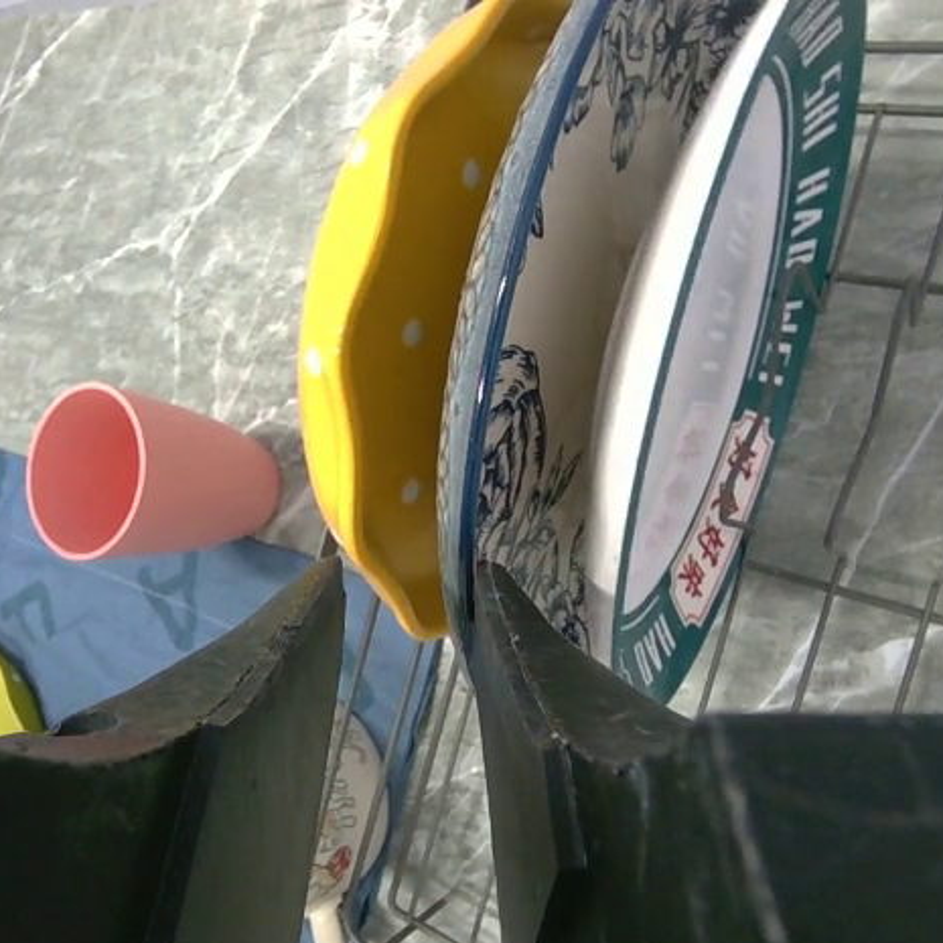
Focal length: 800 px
the pink cup longest dimension (metres) = 0.113
object width the pink cup (metres) = 0.071
